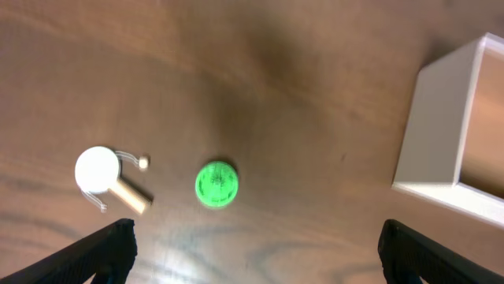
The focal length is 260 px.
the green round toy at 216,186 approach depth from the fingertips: 18.3 cm.
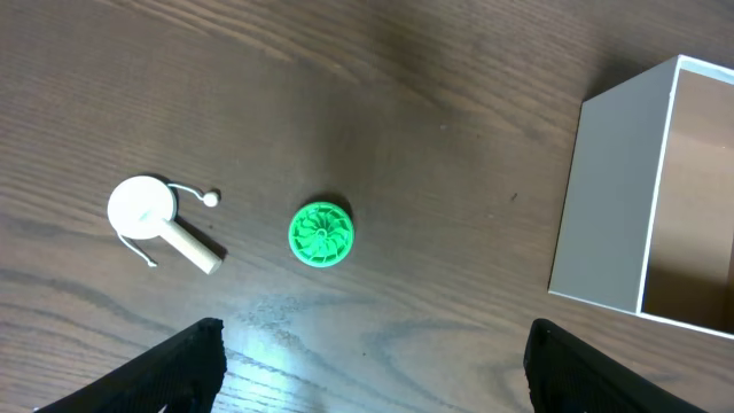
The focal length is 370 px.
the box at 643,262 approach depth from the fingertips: 13.5 cm.
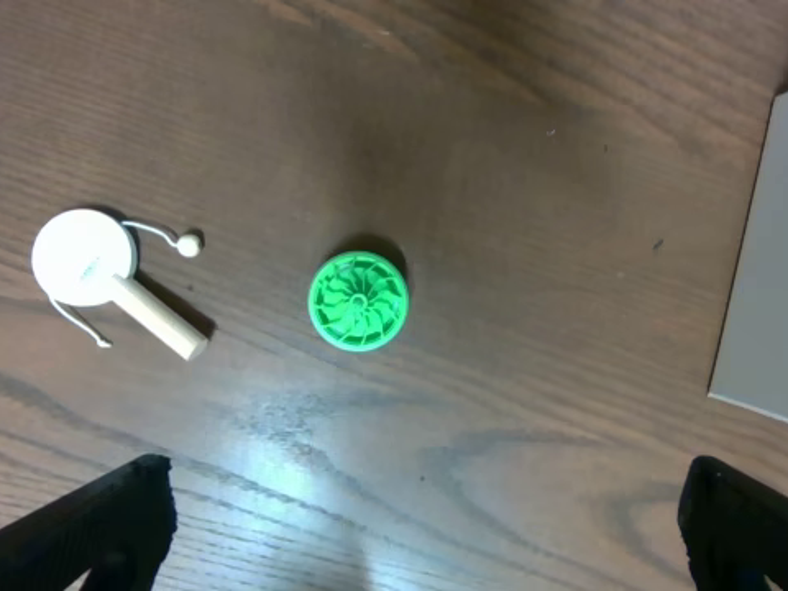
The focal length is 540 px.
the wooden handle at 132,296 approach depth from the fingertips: 17.6 cm.
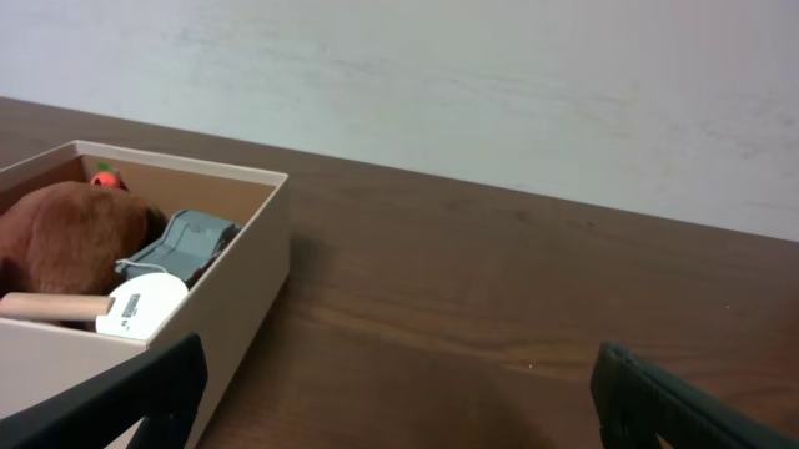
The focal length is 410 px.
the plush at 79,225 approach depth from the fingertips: 16.8 cm.
